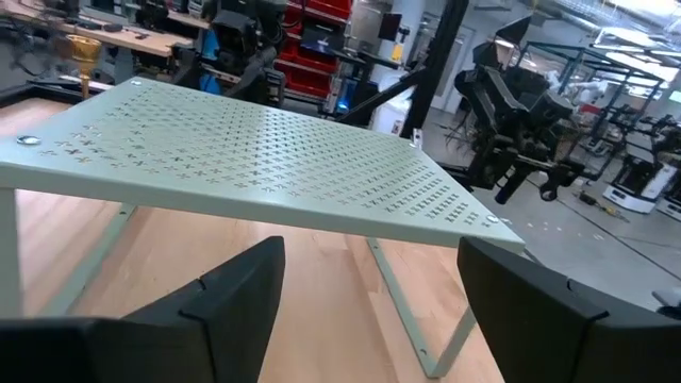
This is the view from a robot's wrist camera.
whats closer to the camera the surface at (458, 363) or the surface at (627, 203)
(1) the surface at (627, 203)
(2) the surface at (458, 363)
(2) the surface at (458, 363)
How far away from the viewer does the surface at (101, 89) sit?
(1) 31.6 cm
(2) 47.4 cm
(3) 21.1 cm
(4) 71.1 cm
(4) 71.1 cm
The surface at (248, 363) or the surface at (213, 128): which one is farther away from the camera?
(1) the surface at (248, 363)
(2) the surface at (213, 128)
(2) the surface at (213, 128)
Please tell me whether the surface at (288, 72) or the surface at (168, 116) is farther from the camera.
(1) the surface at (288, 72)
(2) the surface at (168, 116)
(1) the surface at (288, 72)
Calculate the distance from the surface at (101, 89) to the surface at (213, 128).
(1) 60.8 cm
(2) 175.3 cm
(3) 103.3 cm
(1) 60.8 cm
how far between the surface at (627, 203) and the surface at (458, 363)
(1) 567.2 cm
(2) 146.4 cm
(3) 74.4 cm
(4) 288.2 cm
(1) 567.2 cm
